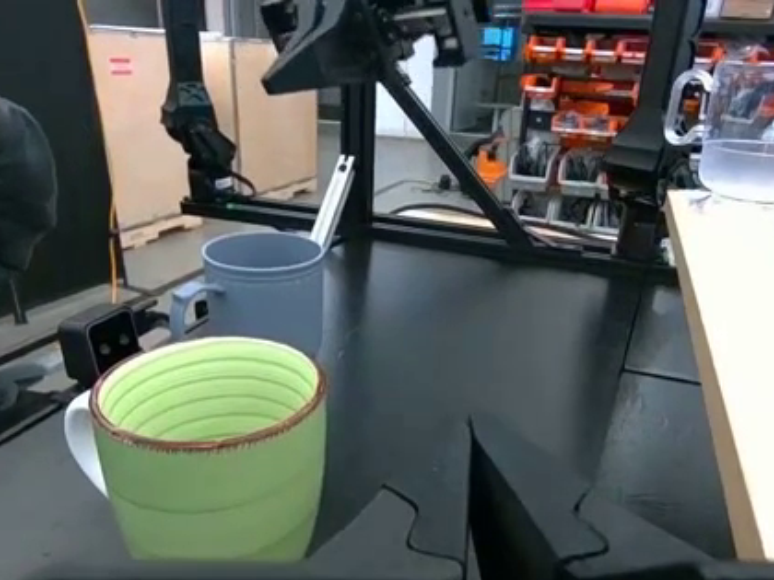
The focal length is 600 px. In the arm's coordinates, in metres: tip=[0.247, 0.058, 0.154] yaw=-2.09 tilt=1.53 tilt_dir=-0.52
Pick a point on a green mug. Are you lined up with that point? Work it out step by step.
Green mug: at (196, 424)
Spot straight below the gripper: below the picture
Gap right in the picture ≈ -0.102 m
Gap up in the picture ≈ 0.138 m
Picture right, in the arm's axes = (cos(yaw), sin(yaw)) = (cos(-2.09), sin(-2.09)) = (-0.496, -0.868)
Picture up, in the arm's axes = (-sin(yaw), cos(yaw)) = (0.868, -0.496)
Move = gap right * picture right + gap up * picture up = -0.102 * (-0.496, -0.868) + 0.138 * (0.868, -0.496) = (0.170, 0.020) m
Target = tip + move = (0.247, 0.058) + (0.170, 0.020) = (0.417, 0.078) m
Distance to move = sqrt(0.170^2 + 0.020^2) = 0.171 m
Lined up (within 0.02 m)? 0.171 >= 0.02, so no
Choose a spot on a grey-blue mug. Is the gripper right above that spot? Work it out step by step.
Grey-blue mug: at (262, 293)
Spot straight below the gripper: below the picture
Gap right in the picture ≈ -0.110 m
Gap up in the picture ≈ 0.307 m
Picture right, in the arm's axes = (cos(yaw), sin(yaw)) = (cos(-2.09), sin(-2.09)) = (-0.496, -0.868)
Picture up, in the arm's axes = (-sin(yaw), cos(yaw)) = (0.868, -0.496)
Move = gap right * picture right + gap up * picture up = -0.110 * (-0.496, -0.868) + 0.307 * (0.868, -0.496) = (0.321, -0.057) m
Target = tip + move = (0.247, 0.058) + (0.321, -0.057) = (0.568, 0.001) m
Distance to move = sqrt(0.321^2 + (-0.057)^2) = 0.326 m
Lined up (within 0.02 m)? 0.326 >= 0.02, so no
